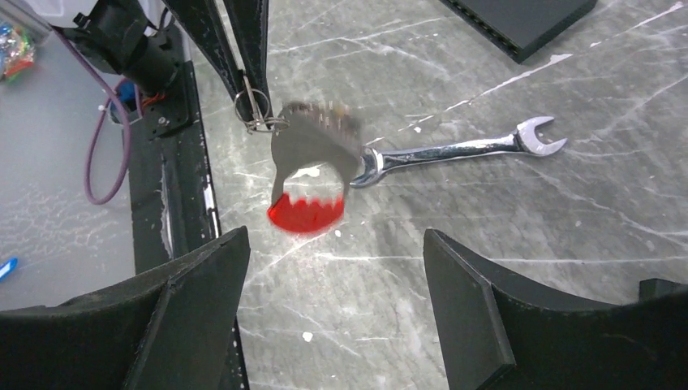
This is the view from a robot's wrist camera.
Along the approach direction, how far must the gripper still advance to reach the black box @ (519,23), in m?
about 0.291 m
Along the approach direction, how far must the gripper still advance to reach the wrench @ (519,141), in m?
about 0.180 m
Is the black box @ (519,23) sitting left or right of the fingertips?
right
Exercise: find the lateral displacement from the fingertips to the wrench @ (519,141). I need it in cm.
right 17.2 cm
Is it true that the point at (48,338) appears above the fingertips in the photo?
no
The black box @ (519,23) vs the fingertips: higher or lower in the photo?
higher
